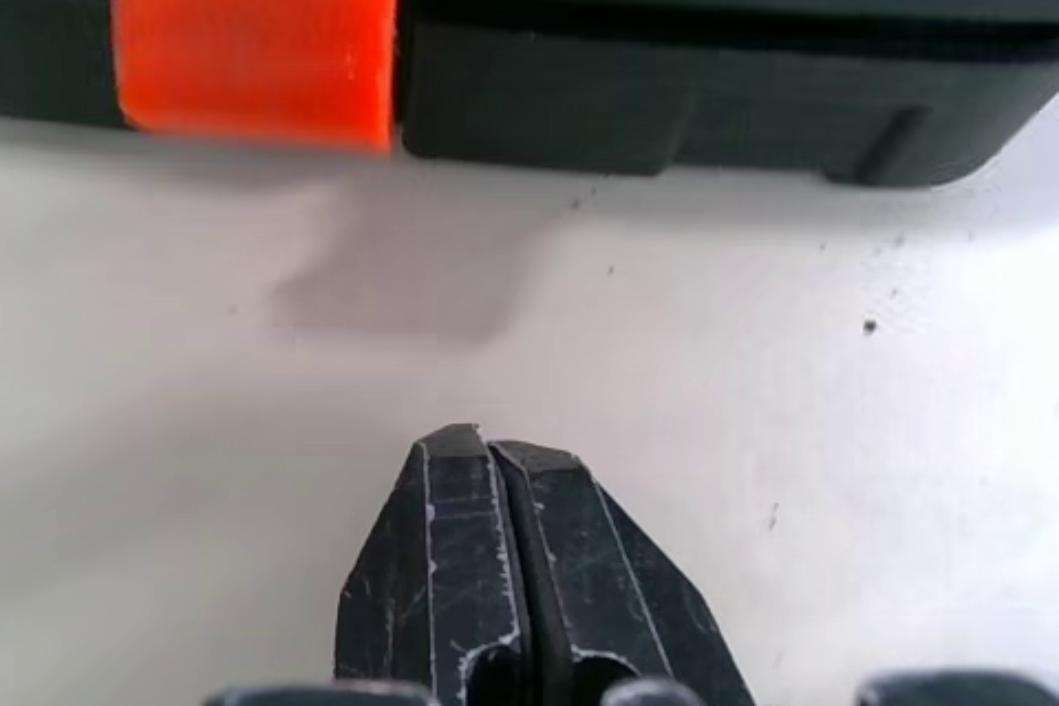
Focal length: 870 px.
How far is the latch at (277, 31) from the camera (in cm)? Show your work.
Physical span ~ 2.8 cm
Endpoints: (113, 31), (393, 31)
Span in the image = 393 - 113 = 280 px
Distance from the camera = focal length * physical span / span in the image = 870 * 2.8 / 280 = 8.7 cm
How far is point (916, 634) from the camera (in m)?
0.106
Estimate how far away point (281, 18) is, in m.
0.085
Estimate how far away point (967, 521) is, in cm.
11.1
